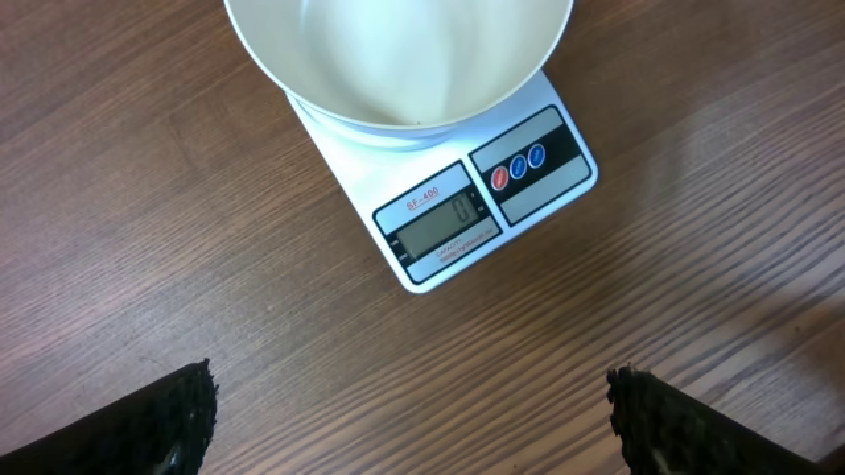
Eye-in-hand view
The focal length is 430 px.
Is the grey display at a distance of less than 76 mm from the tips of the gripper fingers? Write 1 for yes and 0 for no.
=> 0
